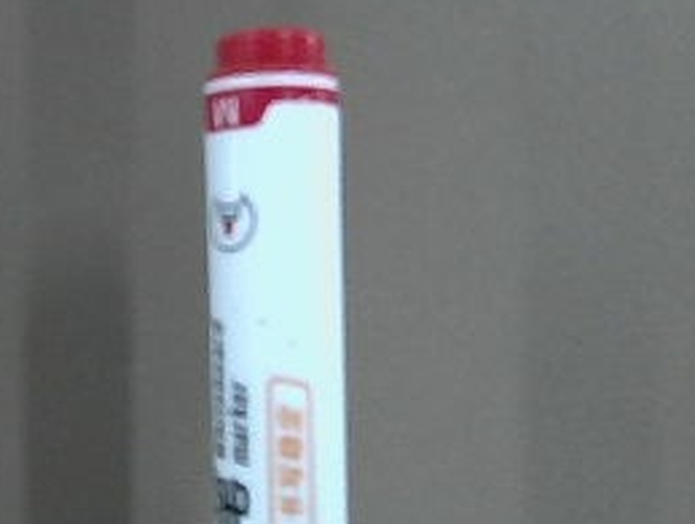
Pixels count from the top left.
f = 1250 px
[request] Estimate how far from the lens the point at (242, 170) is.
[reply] ~13.9cm
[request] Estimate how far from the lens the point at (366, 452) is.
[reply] ~21.4cm
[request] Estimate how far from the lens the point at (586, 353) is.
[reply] ~21.9cm
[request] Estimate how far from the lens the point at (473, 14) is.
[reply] ~21.7cm
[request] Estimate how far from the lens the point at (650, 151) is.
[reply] ~22.0cm
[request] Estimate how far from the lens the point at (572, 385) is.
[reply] ~21.9cm
